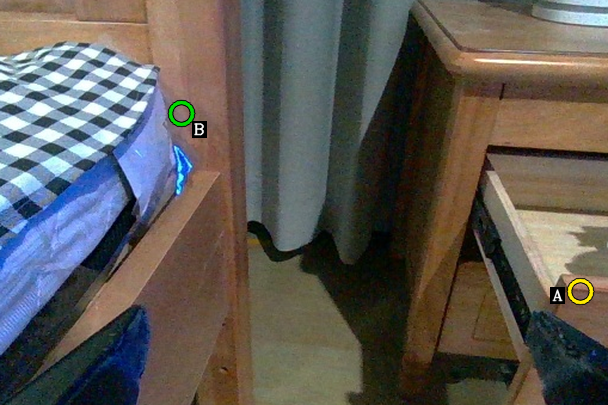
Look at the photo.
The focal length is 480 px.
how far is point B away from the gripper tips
Roughly 32.7 centimetres.
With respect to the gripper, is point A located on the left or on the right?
Right.
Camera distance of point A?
Roughly 26.8 centimetres.
